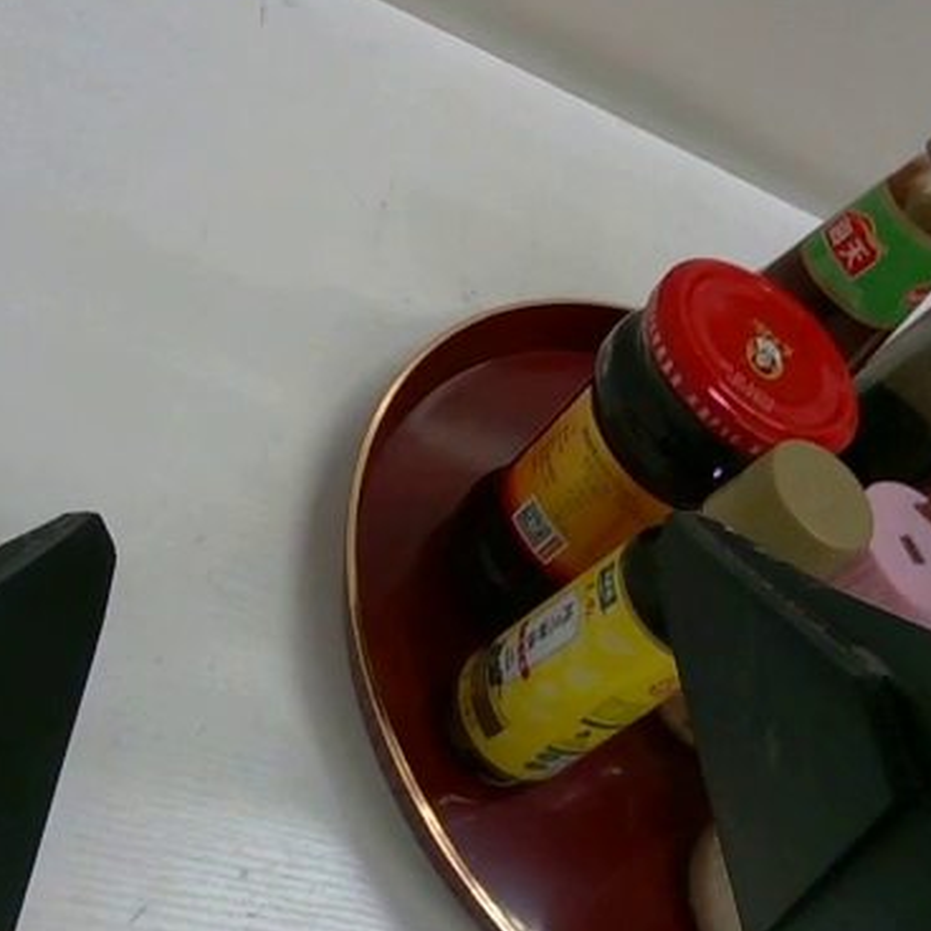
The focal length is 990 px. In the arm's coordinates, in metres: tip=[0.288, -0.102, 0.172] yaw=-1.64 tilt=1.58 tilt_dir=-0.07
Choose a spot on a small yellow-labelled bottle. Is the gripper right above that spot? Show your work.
Small yellow-labelled bottle: pixel (585, 666)
Going straight down, the gripper lands at: (125, 838)
Offset right in the image ≈ 0.094 m
Offset up in the image ≈ 0.035 m
Image right, in the arm's axes = (cos(yaw), sin(yaw)) = (cos(-1.64), sin(-1.64)) = (-0.069, -0.998)
Image up, in the arm's axes = (-sin(yaw), cos(yaw)) = (0.998, -0.069)
Move = offset right × image right + offset up × image up = 0.094 × (-0.069, -0.998) + 0.035 × (0.998, -0.069) = (0.028, -0.096) m
New position = tip + move = (0.288, -0.102) + (0.028, -0.096) = (0.316, -0.198) m
Length of the move = √(0.028² + (-0.096)²) = 0.100 m
Lined up (within 0.02 m)? 0.100 ≥ 0.02, so no
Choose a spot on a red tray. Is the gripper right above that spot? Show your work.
Red tray: pixel (567, 866)
Going straight down, the gripper lands at: (125, 838)
Offset right in the image ≈ 0.134 m
Offset up in the image ≈ 0.008 m, ignoring height (the point only appears below the landing spot because of the viewpoint)
Image right, in the arm's axes = (cos(yaw), sin(yaw)) = (cos(-1.64), sin(-1.64)) = (-0.069, -0.998)
Image up, in the arm's axes = (-sin(yaw), cos(yaw)) = (0.998, -0.069)
Move = offset right × image right + offset up × image up = 0.134 × (-0.069, -0.998) + 0.008 × (0.998, -0.069) = (-0.001, -0.134) m
New position = tip + move = (0.288, -0.102) + (-0.001, -0.134) = (0.287, -0.236) m
Length of the move = √((-0.001)² + (-0.134)²) = 0.134 m
Lined up (within 0.02 m)? 0.134 ≥ 0.02, so no
